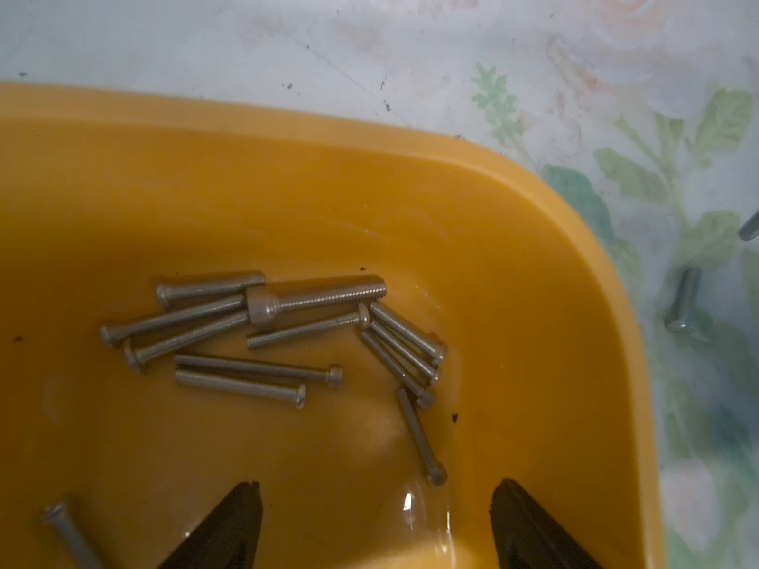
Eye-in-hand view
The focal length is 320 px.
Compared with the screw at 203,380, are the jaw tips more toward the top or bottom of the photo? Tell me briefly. The jaw tips are nearer the bottom of the photo than the screw at 203,380.
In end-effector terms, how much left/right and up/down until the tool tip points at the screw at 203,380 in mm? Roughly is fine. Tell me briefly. About 56 millimetres to the left and 20 millimetres up.
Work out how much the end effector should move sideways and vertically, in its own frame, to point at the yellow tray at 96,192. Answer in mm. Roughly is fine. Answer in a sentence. Aligning the claw with the yellow tray at 96,192 in gripper coordinates takes 62 millimetres to the left and 77 millimetres up.
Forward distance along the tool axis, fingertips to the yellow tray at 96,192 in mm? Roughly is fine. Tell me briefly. Roughly 12 millimetres ahead of the tips.
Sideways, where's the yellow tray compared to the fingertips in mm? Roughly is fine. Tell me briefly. Roughly 62 millimetres to the left.
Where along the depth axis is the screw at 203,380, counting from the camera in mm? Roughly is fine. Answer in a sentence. The screw at 203,380 sits about 104 millimetres away.
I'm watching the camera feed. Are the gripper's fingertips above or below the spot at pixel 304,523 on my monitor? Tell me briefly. The gripper's fingertips appear above the spot at pixel 304,523 in the frame.
